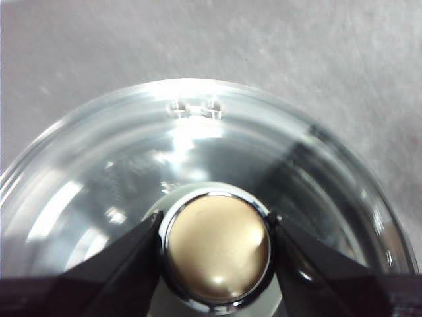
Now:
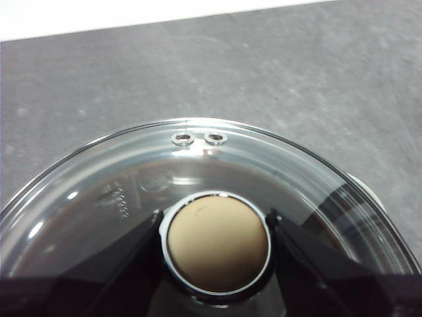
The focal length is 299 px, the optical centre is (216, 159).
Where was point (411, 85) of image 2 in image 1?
[373, 38]
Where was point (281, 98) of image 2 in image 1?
[252, 59]
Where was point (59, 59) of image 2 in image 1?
[6, 30]
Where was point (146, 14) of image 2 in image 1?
out of view
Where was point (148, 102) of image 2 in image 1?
[114, 72]
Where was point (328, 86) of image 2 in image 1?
[296, 44]
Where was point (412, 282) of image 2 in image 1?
on the gripper
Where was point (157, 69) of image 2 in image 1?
[118, 34]
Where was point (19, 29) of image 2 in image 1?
out of view
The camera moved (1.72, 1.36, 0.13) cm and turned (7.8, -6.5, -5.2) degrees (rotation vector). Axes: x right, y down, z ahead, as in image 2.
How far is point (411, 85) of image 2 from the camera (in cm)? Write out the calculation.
Match in image 1: (373, 38)
Lens distortion: small
Corrected for the turn = (373, 38) rotated by (-7.8, 6.5, 5.2) degrees = (420, 93)
Disparity in x = 420 - 411 = 9 px, too small to triangulate
Depth ≈ 52.9 cm
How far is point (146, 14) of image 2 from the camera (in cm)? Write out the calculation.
Match in image 1: out of view, so can't triangulate
Depth ≈ 58.8 cm
